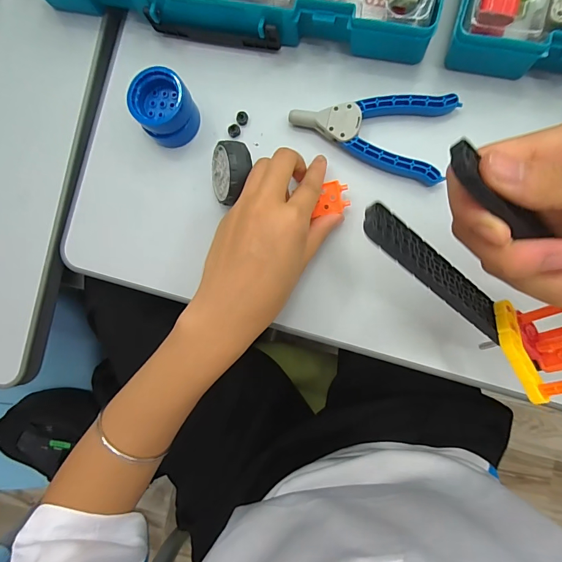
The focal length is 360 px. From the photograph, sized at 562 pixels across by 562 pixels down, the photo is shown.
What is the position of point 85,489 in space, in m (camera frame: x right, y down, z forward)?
(-0.146, 0.156, 0.269)

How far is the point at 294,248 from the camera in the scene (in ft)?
0.772

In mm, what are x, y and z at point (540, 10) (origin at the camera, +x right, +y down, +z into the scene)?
(182, -189, 252)

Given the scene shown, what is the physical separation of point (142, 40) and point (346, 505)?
457mm

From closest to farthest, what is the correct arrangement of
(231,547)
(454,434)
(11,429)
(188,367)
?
(188,367), (231,547), (454,434), (11,429)

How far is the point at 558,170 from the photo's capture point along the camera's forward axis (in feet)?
0.451

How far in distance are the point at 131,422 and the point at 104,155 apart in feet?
0.786

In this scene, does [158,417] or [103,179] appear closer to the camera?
[158,417]

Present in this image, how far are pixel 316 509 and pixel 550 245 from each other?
0.899 ft

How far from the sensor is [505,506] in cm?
27.5

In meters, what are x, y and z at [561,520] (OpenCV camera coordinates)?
(0.639, 0.546, 0.821)

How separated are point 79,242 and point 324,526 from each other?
32.5 cm

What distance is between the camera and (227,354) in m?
0.248

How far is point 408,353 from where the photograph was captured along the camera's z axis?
0.292 metres

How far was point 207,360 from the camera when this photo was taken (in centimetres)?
24.2

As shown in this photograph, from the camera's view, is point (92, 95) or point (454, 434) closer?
point (92, 95)

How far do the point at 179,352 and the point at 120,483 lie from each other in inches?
4.62

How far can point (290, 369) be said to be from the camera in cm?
58.8

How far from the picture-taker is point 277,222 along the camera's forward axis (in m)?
0.231

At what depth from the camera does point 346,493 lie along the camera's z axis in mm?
329

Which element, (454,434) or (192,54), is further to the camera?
(454,434)

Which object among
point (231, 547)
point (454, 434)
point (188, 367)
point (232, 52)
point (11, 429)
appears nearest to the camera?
point (188, 367)

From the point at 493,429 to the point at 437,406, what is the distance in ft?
0.312
